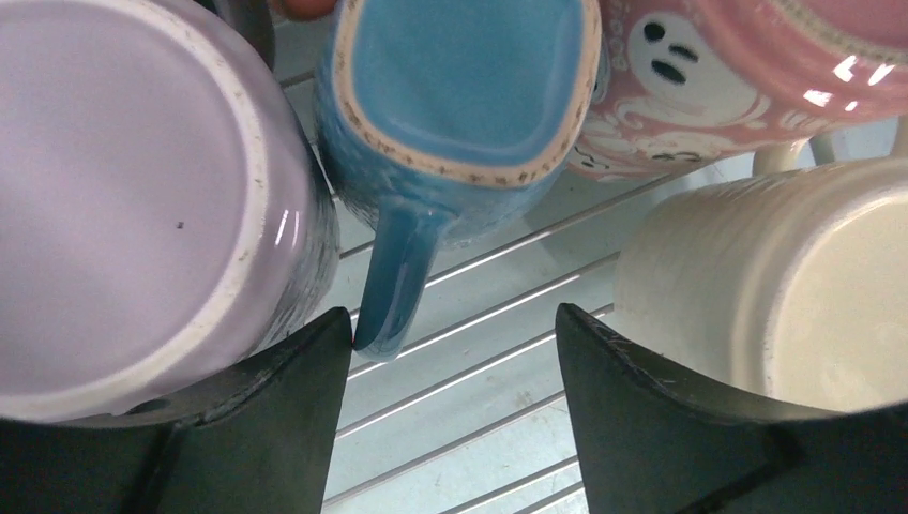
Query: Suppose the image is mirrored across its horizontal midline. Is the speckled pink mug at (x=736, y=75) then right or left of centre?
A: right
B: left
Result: A
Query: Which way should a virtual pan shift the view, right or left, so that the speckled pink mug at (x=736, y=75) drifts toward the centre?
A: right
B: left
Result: A
